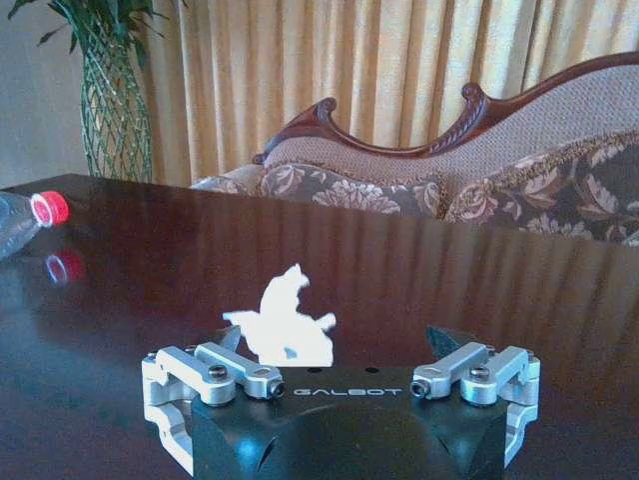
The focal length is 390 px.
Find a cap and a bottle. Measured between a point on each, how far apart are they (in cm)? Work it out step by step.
Cap: pixel (50, 207), depth ≈ 37.0 cm
Bottle: pixel (25, 215), depth ≈ 35.3 cm
Offset in the image plane ≈ 1.5 cm
Depth offset = 37.0 - 35.3 = 1.7 cm
Straight-line distance = √(offset in the image plane² + depth offset²) = √(1.5² + 1.7²) = 2.3 cm
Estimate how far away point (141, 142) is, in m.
1.975
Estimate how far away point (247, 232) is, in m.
0.410
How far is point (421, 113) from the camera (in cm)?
201.6
